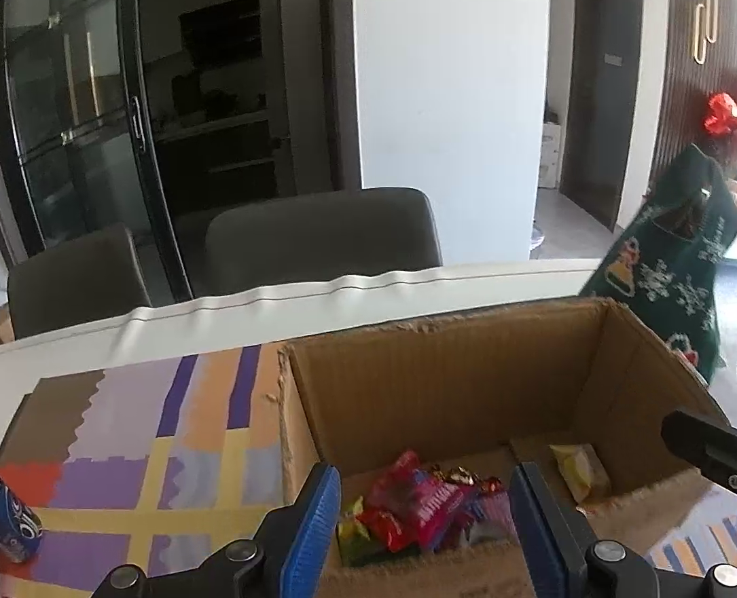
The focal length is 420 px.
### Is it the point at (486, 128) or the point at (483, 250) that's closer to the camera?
The point at (486, 128).

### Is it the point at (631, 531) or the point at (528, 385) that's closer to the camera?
The point at (631, 531).

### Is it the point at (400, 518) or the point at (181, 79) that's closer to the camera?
The point at (400, 518).

